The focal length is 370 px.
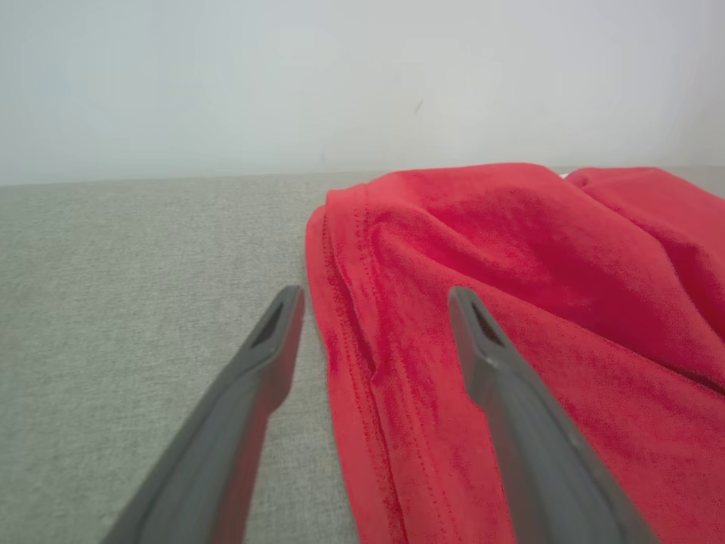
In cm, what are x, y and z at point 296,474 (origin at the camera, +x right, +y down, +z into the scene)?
(-2.4, 7.5, 13.1)

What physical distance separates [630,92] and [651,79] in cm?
3.0

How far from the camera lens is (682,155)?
0.616 metres

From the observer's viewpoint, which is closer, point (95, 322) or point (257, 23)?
point (95, 322)

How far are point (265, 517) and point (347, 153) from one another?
17.49 inches

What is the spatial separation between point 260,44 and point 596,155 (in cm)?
51.8

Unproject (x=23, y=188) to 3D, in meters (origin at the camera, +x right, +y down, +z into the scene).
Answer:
(-0.238, -0.059, 0.251)

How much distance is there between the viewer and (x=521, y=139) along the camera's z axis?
532 millimetres

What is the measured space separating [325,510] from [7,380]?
0.141m

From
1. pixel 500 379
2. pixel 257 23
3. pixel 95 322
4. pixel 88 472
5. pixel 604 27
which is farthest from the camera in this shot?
pixel 604 27

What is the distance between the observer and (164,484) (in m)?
0.056

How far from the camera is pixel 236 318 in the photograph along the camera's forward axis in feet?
0.585

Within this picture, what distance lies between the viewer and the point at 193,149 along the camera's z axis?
17.58 inches

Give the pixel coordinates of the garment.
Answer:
[559,318]

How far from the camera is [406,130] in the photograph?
489 millimetres

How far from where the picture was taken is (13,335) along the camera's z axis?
15.9 centimetres

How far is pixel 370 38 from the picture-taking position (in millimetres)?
410

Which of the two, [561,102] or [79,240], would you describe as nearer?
[79,240]
